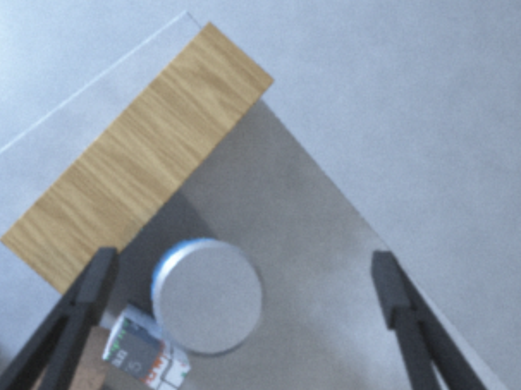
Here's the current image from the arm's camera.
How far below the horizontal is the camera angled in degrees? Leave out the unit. 78
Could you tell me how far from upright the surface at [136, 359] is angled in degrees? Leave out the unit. 90
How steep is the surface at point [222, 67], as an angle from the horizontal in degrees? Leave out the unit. 0
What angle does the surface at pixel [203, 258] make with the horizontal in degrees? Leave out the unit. 1
